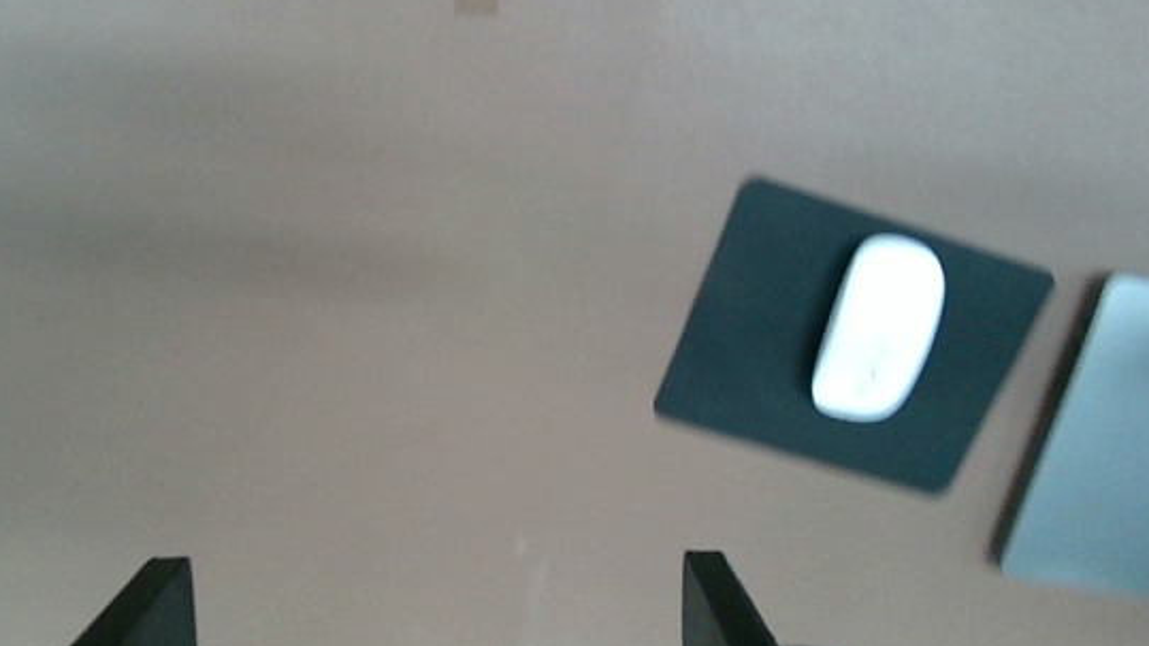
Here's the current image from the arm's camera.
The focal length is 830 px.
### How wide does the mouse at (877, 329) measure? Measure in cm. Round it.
6 centimetres

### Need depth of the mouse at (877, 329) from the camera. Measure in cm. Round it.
48 centimetres

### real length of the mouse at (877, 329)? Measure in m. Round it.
0.12 metres

